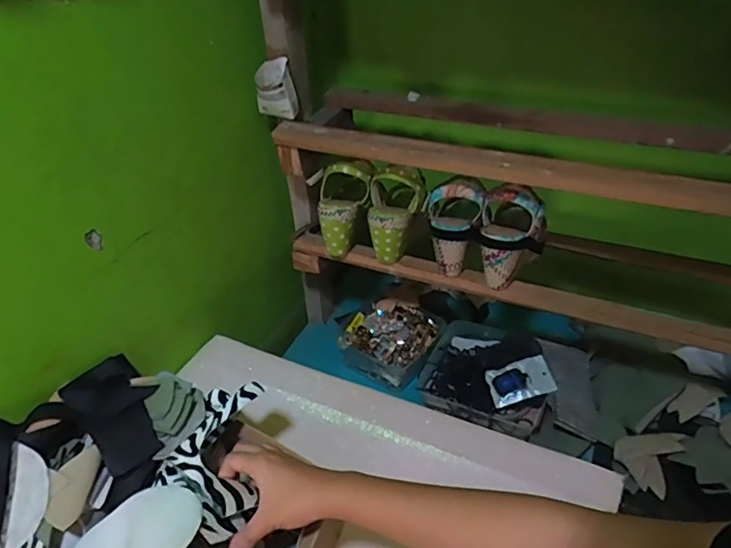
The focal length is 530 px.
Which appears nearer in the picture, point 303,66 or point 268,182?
point 303,66

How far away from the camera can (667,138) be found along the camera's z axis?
2.344ft

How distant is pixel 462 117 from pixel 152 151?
0.465 metres

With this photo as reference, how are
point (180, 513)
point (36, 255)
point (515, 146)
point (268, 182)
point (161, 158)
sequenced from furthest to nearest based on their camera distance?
1. point (515, 146)
2. point (268, 182)
3. point (161, 158)
4. point (36, 255)
5. point (180, 513)

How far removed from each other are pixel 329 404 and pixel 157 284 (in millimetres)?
293

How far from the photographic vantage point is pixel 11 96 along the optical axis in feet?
1.664

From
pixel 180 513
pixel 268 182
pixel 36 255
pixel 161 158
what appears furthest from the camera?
pixel 268 182

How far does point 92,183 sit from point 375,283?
0.633 meters

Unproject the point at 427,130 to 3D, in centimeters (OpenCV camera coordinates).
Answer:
(12.3, -28.3, 105.4)

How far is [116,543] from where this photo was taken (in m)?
0.510

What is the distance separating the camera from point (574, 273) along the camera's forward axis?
106.1 centimetres

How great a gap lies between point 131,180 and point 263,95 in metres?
0.243

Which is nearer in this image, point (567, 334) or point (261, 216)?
point (261, 216)

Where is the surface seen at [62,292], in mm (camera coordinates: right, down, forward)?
(-346, 21, 609)

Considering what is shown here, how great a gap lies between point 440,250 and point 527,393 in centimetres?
27.8

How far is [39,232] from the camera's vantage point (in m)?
0.562

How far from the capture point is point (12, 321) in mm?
560

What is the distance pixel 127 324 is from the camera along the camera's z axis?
706 millimetres

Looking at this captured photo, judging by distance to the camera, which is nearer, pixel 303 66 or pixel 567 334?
pixel 303 66

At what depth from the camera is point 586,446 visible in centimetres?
82.2

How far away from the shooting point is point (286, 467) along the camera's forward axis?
19.36 inches

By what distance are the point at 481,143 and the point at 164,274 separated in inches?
25.10

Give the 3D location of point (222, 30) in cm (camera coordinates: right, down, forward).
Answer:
(-19.8, -33.8, 73.7)
